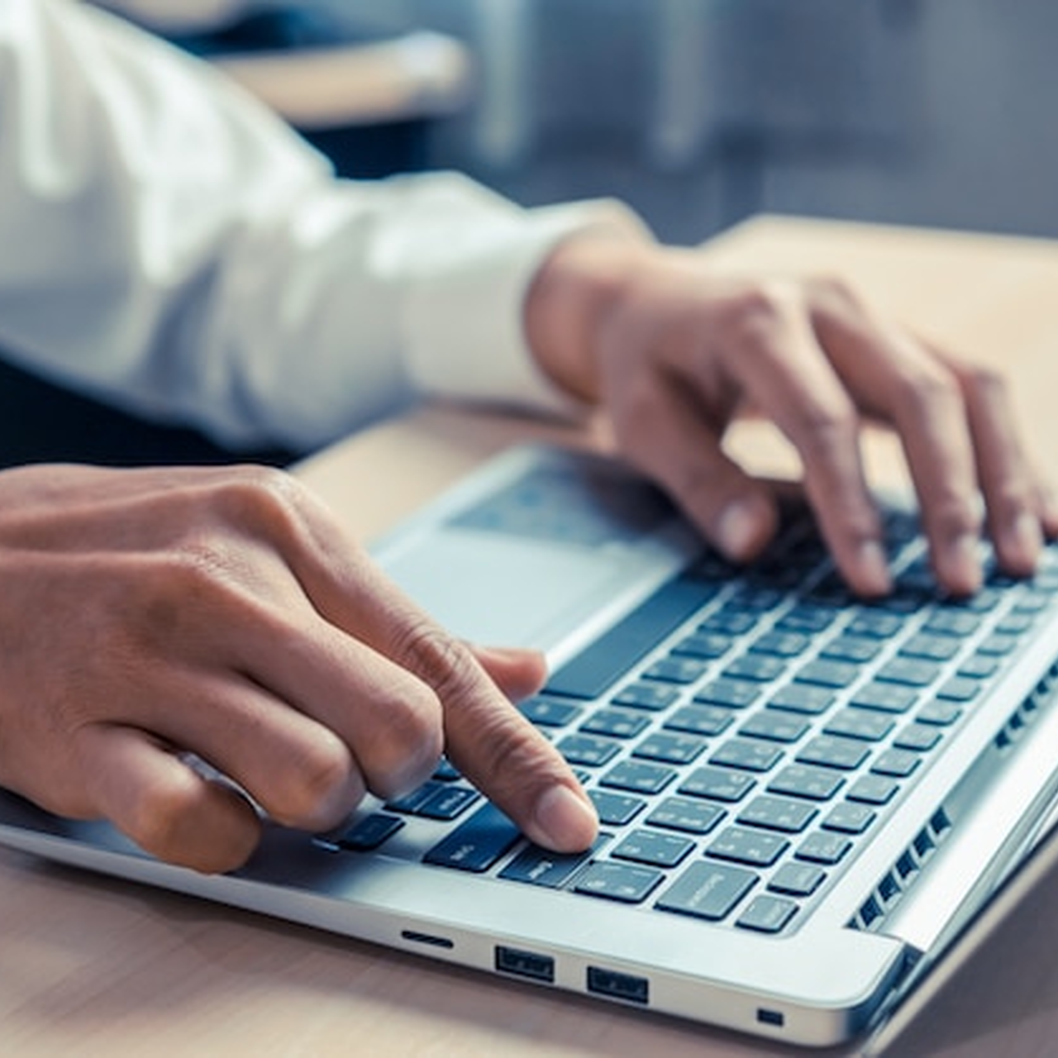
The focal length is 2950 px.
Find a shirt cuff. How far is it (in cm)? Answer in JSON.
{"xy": [494, 307], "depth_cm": 97.5}
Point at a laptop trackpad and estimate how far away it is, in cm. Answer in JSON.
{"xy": [512, 585], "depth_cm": 79.2}
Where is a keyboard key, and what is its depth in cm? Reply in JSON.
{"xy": [631, 639], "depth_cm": 74.6}
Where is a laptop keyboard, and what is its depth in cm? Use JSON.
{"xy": [747, 730], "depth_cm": 68.8}
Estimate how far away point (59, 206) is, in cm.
107.9
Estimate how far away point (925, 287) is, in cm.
110.1
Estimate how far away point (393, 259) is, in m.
1.033
